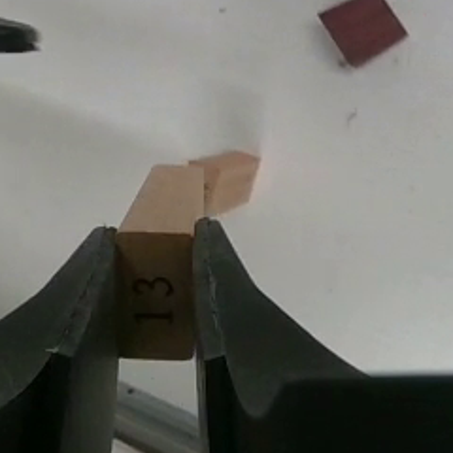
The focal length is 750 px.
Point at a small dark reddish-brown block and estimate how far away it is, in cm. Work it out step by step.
Location: (363, 25)
Edge pixels: (348, 0), (380, 54)
Size in pixels = √((380 − 348)² + (54 − 0)²) = 63 px
Actual size ≈ 3.0 cm
Depth = focal length × actual size ÷ size in pixels = 750 × 3.0 ÷ 63 = 35.7 cm
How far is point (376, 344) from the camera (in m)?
0.375
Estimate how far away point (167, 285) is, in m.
0.134
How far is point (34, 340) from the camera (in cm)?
8.7
